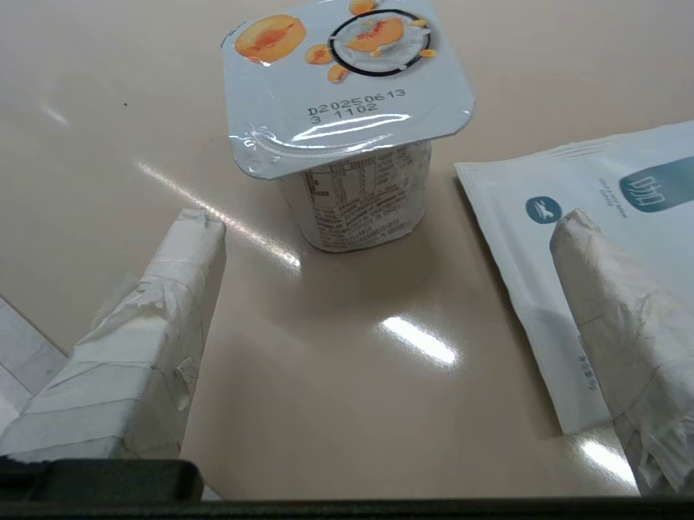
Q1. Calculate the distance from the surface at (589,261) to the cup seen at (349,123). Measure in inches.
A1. 2.6 inches

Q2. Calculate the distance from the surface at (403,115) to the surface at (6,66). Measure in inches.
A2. 9.5 inches

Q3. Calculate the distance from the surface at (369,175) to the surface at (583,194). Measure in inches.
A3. 3.3 inches

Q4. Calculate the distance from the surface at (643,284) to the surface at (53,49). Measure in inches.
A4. 11.5 inches

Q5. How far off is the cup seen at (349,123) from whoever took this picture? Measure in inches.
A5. 4.9 inches

